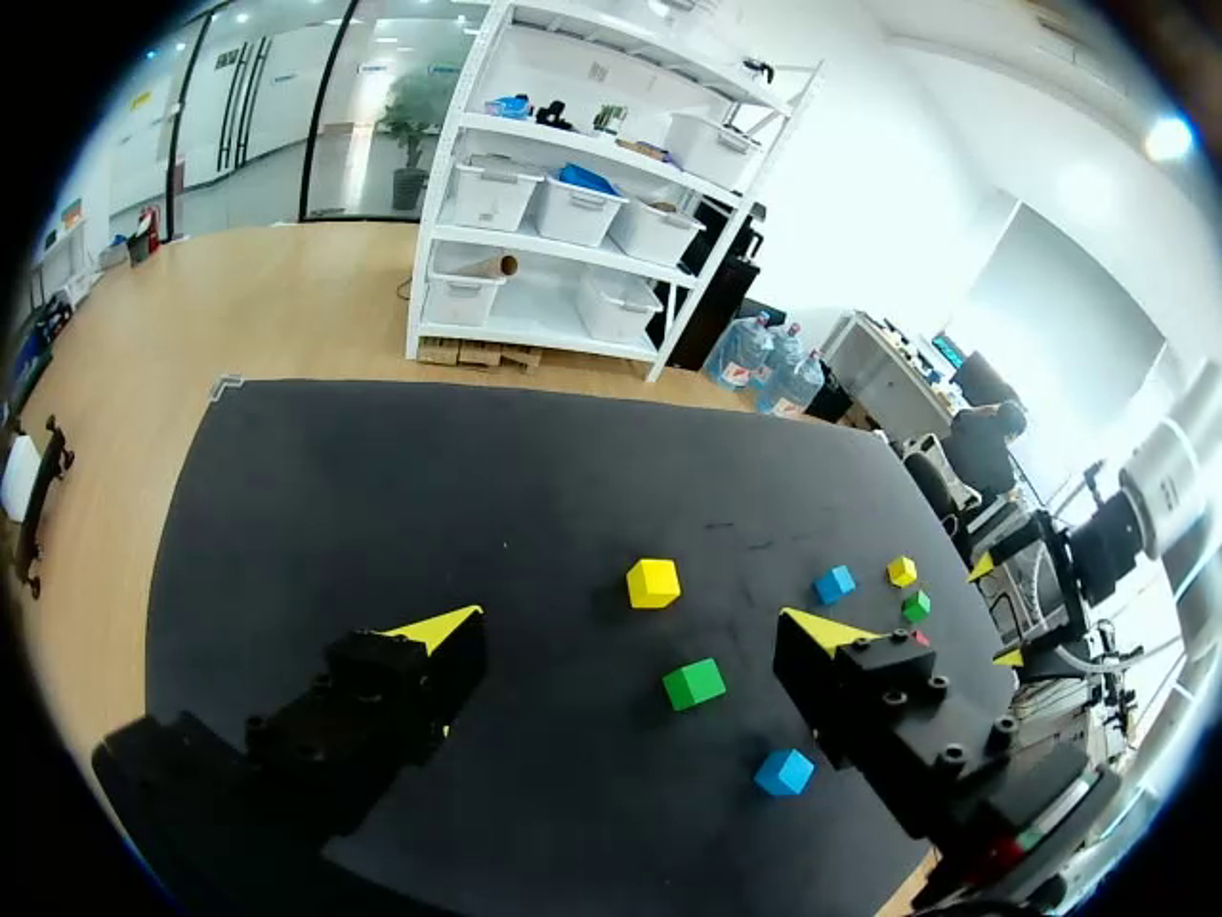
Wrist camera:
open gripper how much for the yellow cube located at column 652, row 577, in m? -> 0.039 meters.
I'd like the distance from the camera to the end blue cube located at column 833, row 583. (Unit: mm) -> 384 millimeters.
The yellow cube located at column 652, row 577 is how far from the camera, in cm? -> 30.0 centimeters.
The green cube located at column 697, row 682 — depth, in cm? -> 25.4 centimeters.
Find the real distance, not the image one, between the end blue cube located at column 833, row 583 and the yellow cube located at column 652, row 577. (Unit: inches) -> 8.8 inches.
